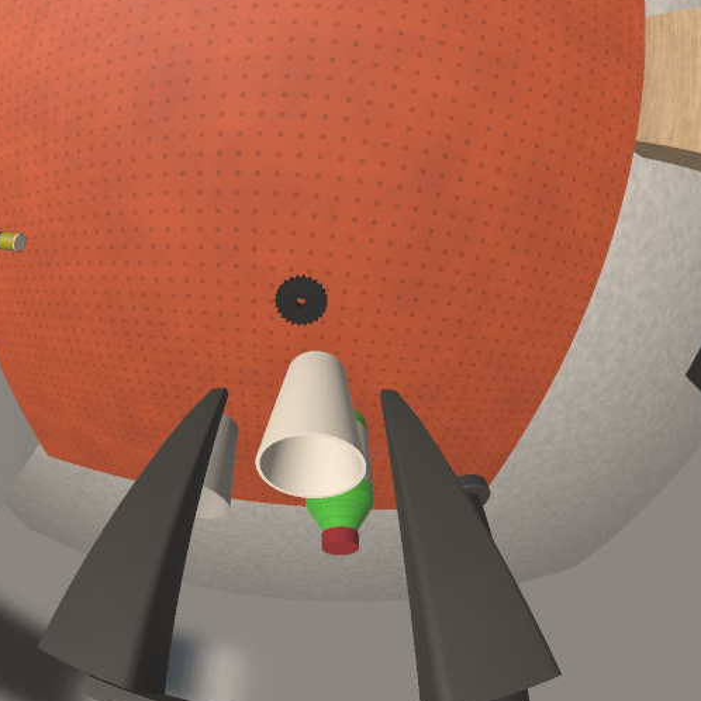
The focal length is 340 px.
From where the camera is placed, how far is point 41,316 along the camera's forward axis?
259 millimetres

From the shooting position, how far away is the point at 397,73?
0.18 m

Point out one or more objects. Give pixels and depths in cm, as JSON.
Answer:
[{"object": "cup", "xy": [313, 413], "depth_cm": 21.9}, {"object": "gear", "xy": [300, 292], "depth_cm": 25.7}, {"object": "battery", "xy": [4, 241], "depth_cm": 19.2}]

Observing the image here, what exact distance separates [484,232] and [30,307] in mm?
462

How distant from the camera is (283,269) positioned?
10.07 inches

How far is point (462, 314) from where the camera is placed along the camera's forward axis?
0.28 meters

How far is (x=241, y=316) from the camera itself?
27.6cm

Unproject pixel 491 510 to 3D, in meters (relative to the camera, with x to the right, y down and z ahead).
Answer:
(1.125, 1.258, 2.311)

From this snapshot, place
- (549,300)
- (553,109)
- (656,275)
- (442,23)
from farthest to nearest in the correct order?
(656,275), (549,300), (553,109), (442,23)

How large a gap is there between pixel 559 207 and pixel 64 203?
0.43 m

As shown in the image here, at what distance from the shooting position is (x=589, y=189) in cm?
21.9

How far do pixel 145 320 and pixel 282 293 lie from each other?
0.14 meters

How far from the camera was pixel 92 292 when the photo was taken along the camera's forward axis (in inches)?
9.91

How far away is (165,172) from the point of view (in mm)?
205

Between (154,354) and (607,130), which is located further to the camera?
(154,354)

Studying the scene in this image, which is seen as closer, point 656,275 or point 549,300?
point 549,300

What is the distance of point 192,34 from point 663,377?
9.229 ft

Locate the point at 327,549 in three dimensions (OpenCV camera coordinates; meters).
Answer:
(-0.018, 0.159, 0.237)
